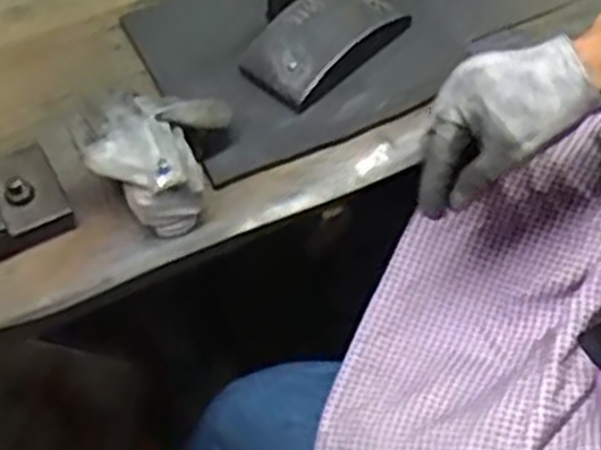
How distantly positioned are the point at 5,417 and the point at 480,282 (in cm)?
53.0

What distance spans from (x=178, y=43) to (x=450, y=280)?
0.27m

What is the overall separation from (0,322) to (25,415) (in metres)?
0.43

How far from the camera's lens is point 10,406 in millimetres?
926

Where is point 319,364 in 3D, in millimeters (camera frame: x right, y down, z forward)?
(15, 108, 696)

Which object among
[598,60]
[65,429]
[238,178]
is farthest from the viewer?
[65,429]

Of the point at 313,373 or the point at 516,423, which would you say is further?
the point at 313,373

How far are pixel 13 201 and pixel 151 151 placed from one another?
9.5 cm

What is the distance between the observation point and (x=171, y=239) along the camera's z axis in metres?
0.56

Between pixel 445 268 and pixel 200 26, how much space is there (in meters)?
0.26

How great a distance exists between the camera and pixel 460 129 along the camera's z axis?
547 millimetres

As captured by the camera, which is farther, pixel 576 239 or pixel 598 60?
pixel 576 239

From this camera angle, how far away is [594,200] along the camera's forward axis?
63.7 cm

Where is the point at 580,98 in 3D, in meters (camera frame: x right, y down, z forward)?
(0.165, -0.075, 0.527)

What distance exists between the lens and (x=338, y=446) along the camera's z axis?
24.81 inches

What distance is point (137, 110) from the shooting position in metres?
0.55

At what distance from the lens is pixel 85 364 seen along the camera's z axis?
0.94 meters

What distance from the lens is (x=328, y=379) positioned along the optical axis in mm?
680

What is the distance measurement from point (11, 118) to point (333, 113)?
8.86 inches

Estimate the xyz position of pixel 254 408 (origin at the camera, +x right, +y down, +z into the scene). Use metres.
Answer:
(-0.034, 0.137, 0.676)

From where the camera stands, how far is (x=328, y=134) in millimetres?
615

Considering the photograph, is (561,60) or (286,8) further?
(286,8)

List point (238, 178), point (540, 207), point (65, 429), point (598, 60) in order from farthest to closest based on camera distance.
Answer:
point (65, 429), point (540, 207), point (238, 178), point (598, 60)
